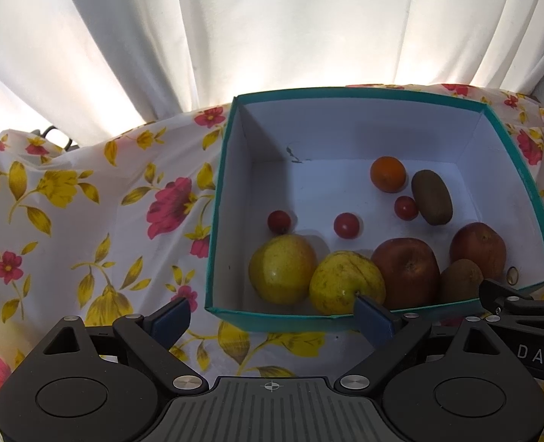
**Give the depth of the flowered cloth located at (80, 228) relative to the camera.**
About 31.5 cm.

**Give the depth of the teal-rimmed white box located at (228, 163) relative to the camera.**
About 24.1 cm.

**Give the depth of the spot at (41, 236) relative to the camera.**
About 27.1 cm.

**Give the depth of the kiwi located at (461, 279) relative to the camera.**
About 19.5 cm.

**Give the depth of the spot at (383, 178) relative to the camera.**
About 29.7 cm.

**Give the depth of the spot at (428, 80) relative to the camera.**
About 40.7 cm.

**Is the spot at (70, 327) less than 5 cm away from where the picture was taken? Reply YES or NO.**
NO.

